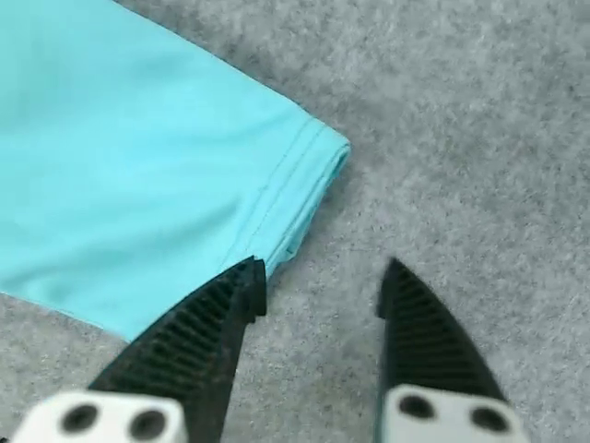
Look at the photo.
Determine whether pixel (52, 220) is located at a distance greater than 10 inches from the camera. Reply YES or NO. NO
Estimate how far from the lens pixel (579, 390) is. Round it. 11 inches
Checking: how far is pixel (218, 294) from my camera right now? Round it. 5 inches
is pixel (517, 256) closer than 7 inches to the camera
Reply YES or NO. NO
